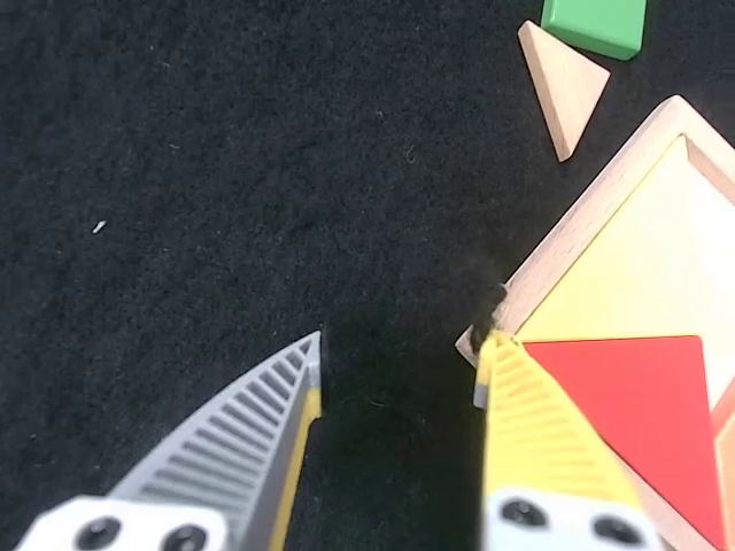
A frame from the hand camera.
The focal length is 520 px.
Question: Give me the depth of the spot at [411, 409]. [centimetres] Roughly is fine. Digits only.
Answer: 16

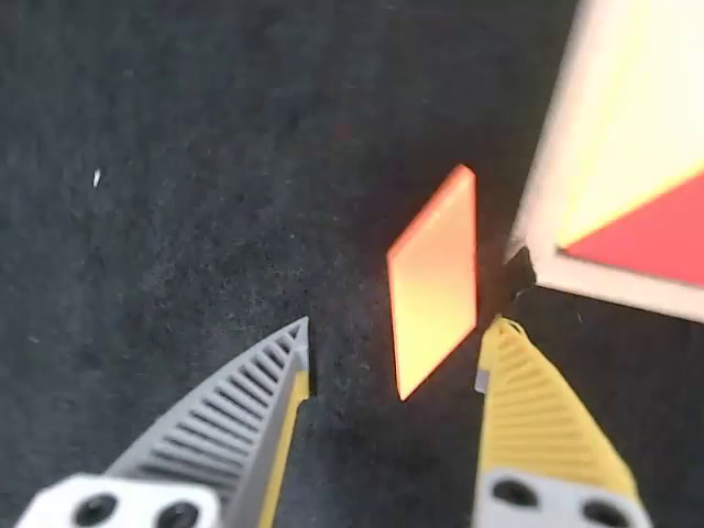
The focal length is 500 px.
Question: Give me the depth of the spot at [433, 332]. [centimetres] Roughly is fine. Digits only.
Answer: 15

